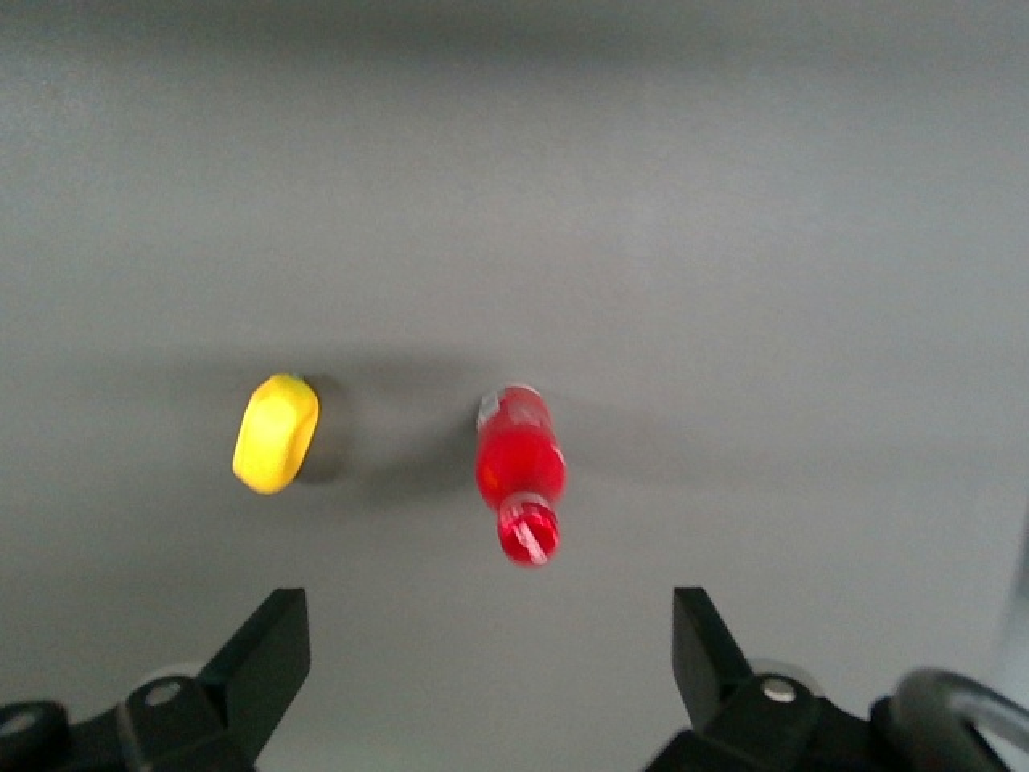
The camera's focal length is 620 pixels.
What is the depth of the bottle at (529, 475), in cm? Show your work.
Actual size ≈ 4.8 cm
Opposite edges: (476, 475), (565, 475)
Apparent size = 565 − 476 = 89 px
Distance = focal length × actual size ÷ apparent size = 620 × 4.8 ÷ 89 = 33.4 cm
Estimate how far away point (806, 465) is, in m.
0.484
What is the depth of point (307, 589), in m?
0.475
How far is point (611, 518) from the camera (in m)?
0.482
